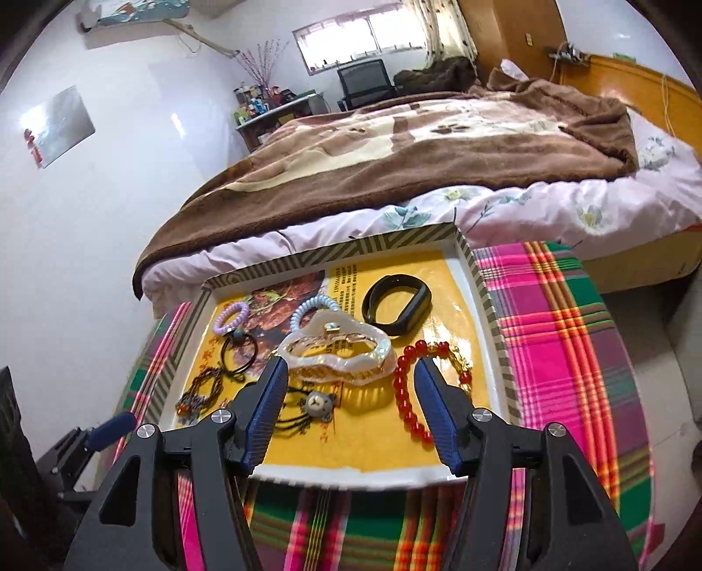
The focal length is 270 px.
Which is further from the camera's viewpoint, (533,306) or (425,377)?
(533,306)

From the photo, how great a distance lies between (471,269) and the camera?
219 mm

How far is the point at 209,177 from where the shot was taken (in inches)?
66.12

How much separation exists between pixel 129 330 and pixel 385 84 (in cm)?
260.6

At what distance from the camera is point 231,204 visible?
0.70 metres

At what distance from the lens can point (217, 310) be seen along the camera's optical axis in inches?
13.45

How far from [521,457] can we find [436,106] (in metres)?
1.50

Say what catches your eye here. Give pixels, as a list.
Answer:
- red bead bracelet (406, 395)

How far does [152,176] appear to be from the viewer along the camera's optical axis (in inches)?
47.24

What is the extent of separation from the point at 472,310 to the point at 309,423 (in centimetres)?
16.4

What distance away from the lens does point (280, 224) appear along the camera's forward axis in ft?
1.80

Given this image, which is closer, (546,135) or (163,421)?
(163,421)

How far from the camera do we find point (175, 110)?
127.7 centimetres

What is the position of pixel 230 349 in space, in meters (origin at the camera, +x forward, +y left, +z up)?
(0.275, 0.132, -0.061)

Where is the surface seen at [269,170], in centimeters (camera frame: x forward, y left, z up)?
(75.9, 24.8, 39.1)

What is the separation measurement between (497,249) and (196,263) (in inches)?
23.79

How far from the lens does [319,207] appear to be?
52.9 centimetres

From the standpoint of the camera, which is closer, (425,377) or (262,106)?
(425,377)
